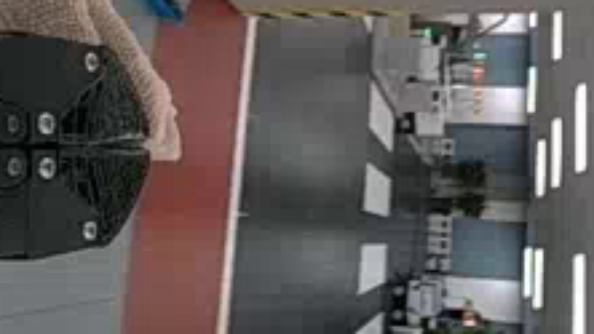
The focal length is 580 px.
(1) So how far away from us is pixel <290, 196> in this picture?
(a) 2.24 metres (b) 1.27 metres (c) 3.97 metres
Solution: c
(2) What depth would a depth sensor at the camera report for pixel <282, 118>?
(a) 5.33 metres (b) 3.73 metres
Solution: b
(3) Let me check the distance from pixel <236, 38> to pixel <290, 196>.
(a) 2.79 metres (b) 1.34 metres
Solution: b
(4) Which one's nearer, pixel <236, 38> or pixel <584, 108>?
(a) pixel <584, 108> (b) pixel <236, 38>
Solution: b
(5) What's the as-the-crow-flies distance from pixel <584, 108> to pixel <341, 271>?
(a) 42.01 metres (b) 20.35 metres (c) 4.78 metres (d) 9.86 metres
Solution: c
